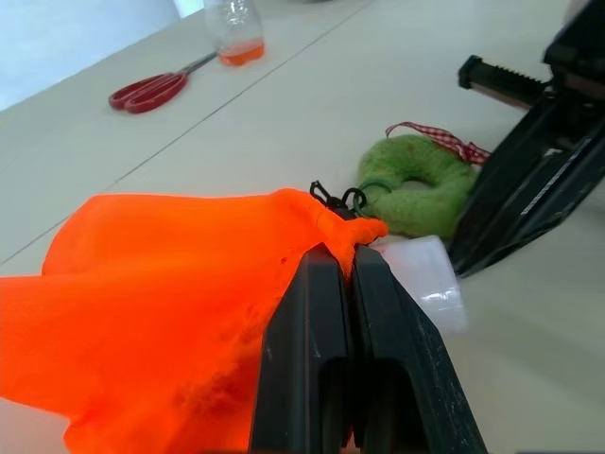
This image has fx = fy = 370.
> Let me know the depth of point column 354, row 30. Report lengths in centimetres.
43.7 cm
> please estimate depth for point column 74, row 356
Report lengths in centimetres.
15.0 cm
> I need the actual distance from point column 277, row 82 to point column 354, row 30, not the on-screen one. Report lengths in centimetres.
13.5 cm
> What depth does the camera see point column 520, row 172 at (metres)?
0.134 m
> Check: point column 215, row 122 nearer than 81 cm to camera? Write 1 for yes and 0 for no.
1
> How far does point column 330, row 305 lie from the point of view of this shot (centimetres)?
6.9 cm
